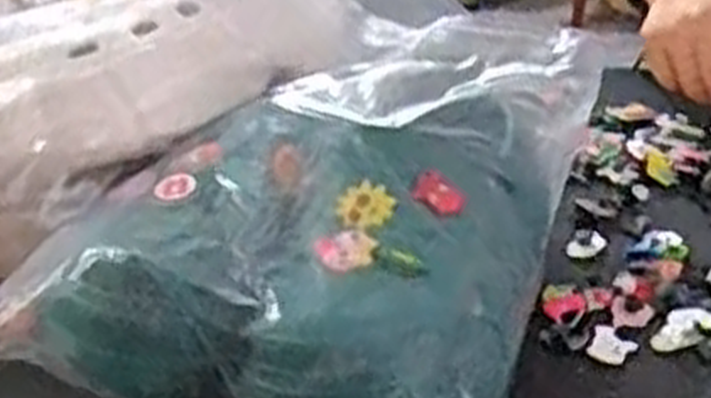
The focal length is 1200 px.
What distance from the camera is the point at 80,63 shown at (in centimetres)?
61.5

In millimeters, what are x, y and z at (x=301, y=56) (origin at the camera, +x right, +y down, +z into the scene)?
(-32, -85, 717)

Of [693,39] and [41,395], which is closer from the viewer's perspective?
[41,395]

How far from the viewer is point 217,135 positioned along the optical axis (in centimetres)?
62.4

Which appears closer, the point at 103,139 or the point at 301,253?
the point at 301,253

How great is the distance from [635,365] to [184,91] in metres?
0.275

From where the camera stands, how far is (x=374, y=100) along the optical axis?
0.627 meters

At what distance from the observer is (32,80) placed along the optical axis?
605mm

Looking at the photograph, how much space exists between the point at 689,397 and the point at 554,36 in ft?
0.739

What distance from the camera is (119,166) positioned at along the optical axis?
0.610 meters

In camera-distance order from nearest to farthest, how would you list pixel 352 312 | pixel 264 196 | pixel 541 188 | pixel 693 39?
pixel 352 312, pixel 264 196, pixel 541 188, pixel 693 39

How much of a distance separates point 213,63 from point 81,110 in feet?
0.257

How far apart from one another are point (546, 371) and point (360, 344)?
14.6 centimetres

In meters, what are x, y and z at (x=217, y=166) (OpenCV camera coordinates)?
(-0.069, -0.016, 0.594)

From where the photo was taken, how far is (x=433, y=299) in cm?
53.0

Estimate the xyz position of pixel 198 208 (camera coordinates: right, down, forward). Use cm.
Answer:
(-7.5, 0.5, 57.4)

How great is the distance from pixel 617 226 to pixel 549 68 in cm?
12.6

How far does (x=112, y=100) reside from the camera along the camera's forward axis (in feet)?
1.995

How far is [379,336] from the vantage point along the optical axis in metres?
0.513

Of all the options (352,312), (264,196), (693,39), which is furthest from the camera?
(693,39)

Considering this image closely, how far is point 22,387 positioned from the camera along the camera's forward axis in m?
0.605

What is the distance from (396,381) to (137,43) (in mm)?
239

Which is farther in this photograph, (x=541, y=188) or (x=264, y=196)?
(x=541, y=188)
